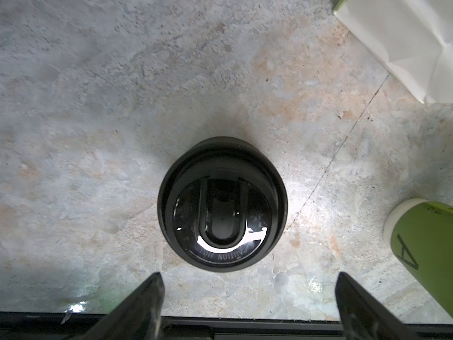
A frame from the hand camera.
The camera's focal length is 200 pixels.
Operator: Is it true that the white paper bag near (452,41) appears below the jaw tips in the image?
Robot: no
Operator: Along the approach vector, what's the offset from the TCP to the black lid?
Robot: 1.5 in
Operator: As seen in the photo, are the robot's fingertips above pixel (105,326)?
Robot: yes
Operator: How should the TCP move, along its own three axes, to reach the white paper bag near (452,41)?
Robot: right: 4.3 in, then up: 3.8 in, then forward: 2.4 in
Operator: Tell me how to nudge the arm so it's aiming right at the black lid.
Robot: left: 0.7 in, then up: 0.5 in
